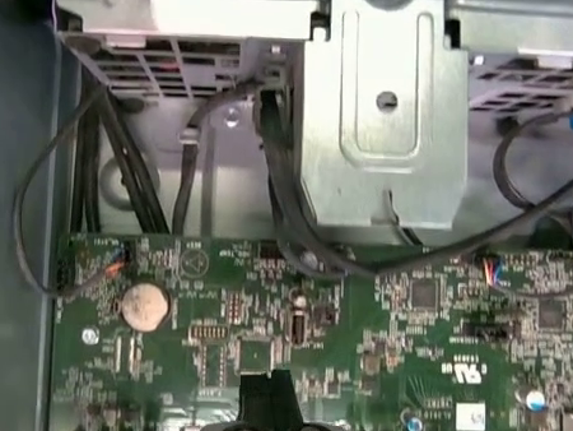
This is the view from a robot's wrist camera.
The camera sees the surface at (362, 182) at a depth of 14.6 centimetres.
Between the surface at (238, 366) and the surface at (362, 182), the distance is 11.6 centimetres.
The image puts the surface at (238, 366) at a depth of 22.4 centimetres.
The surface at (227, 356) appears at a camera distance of 22.3 centimetres.
